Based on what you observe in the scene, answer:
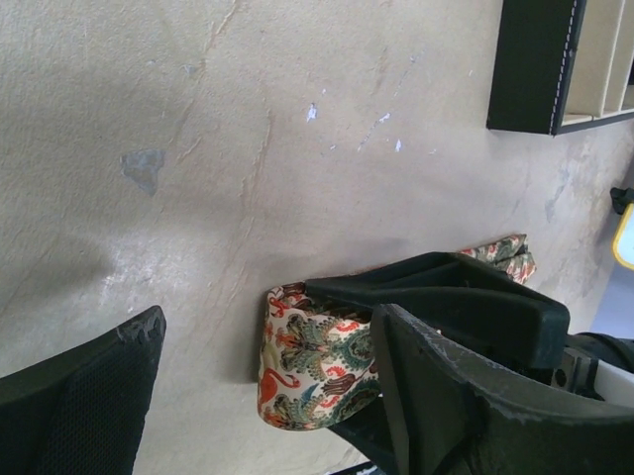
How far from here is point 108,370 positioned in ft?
0.323

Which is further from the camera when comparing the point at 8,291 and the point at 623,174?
the point at 623,174

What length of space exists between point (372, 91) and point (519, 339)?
5.60 inches

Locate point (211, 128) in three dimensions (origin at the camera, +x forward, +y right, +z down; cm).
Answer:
(17.1, -4.3, -4.4)

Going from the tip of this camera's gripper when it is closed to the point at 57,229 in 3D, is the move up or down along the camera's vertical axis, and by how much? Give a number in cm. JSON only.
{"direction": "up", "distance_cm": 2.9}

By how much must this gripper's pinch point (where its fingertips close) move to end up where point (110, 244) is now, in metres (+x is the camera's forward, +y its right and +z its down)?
(0.009, -0.064, -0.024)

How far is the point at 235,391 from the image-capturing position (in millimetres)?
220

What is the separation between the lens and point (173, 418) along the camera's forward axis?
0.650 ft

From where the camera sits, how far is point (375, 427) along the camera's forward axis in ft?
0.693

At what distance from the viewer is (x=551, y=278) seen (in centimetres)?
50.6

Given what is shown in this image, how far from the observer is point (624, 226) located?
0.569 m

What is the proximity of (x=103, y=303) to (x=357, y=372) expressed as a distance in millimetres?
118

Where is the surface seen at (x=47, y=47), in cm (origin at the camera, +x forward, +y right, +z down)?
(12.7, -8.4, -5.9)

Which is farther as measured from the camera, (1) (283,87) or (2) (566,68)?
(2) (566,68)

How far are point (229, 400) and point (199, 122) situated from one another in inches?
5.52

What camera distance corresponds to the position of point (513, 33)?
28.5cm

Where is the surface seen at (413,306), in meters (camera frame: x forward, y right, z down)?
(0.188, 0.042, 0.030)

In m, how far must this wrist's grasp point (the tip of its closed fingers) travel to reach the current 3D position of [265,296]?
0.070

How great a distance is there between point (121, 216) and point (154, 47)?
0.203ft

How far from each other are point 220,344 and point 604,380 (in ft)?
0.541

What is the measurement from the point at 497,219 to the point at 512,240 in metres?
0.036

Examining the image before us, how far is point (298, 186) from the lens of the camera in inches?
8.31

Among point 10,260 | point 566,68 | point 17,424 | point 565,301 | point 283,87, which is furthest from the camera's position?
point 565,301

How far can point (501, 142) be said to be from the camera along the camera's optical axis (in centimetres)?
33.7

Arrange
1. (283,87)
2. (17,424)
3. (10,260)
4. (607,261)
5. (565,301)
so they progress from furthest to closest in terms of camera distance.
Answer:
(607,261)
(565,301)
(283,87)
(10,260)
(17,424)

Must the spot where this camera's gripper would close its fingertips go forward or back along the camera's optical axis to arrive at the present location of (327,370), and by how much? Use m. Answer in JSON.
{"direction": "forward", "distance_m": 0.047}

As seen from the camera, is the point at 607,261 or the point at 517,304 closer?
the point at 517,304
